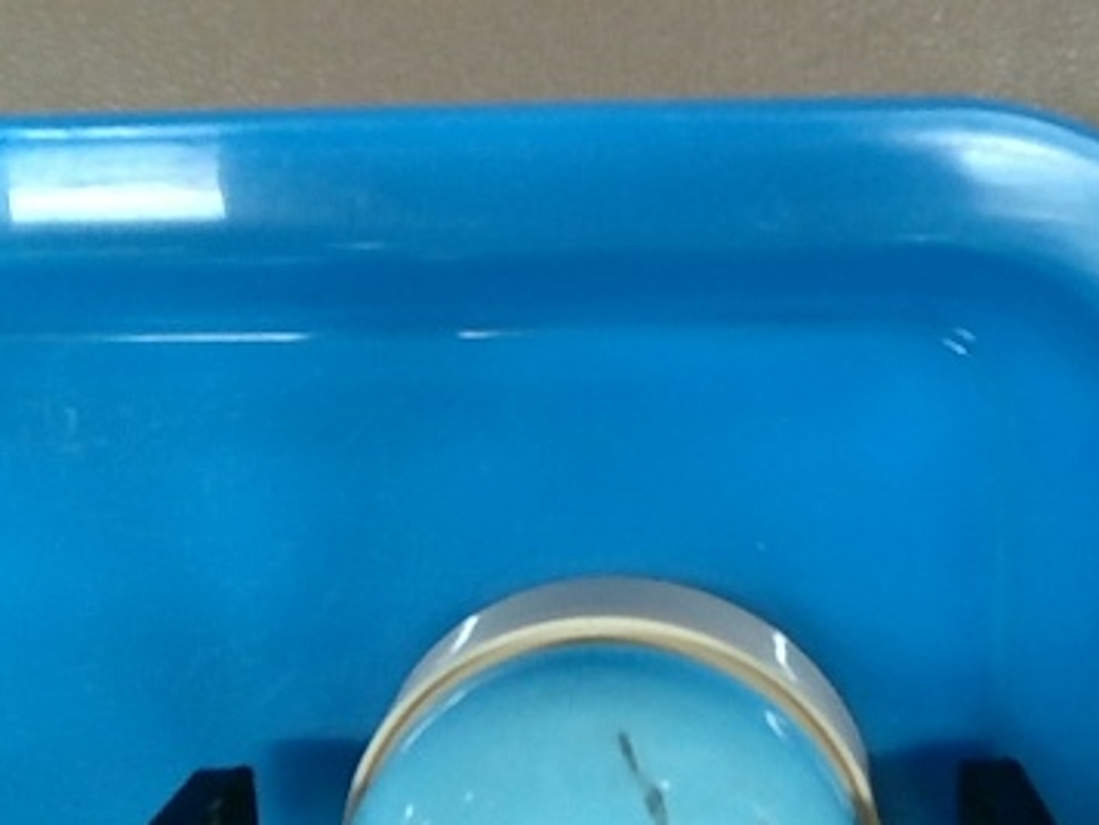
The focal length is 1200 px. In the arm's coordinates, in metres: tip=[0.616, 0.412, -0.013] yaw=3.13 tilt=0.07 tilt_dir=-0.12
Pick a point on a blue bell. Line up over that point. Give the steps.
Blue bell: pixel (611, 808)
Where the gripper would land: (608, 783)
Offset right in the picture ~ 0.007 m
Offset up in the picture ~ 0.021 m, after correcting for the viewing angle (in raw pixels, the point is below the landing spot)
Picture right, in the arm's axes = (cos(yaw), sin(yaw)) = (cos(3.13), sin(3.13)) = (-1.000, 0.012)
Picture up, in the arm's axes = (-sin(yaw), cos(yaw)) = (-0.012, -1.000)
Move = offset right * picture right + offset up * picture up = 0.007 * (-1.000, 0.012) + 0.021 * (-0.012, -1.000) = (-0.007, -0.021) m
Target = tip + move = (0.616, 0.412) + (-0.007, -0.021) = (0.609, 0.391) m
Distance to move = sqrt((-0.007)**2 + (-0.021)**2) = 0.022 m
Lined up already (within 0.02 m)? 0.022 >= 0.02, so no
